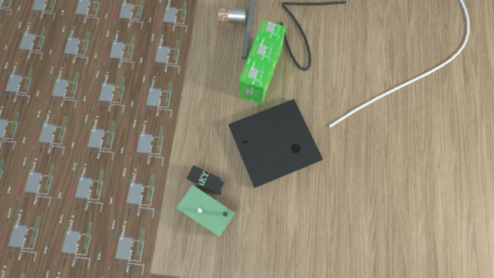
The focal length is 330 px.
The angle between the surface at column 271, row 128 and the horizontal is 0 deg.
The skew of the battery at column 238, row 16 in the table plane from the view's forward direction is 86 deg.
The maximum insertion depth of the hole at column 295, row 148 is 1 centimeter.
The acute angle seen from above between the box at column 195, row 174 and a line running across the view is 25 deg.
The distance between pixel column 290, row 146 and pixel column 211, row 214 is 21 centimeters.
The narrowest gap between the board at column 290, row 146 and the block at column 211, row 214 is 6 centimeters.
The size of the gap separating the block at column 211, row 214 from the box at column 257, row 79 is 21 centimeters.
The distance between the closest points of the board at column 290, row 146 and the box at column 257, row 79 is 2 centimeters.
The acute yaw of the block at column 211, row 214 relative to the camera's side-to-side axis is 33 deg.
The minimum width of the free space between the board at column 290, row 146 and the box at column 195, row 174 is 5 centimeters.
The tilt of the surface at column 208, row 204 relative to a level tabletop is 0 deg.
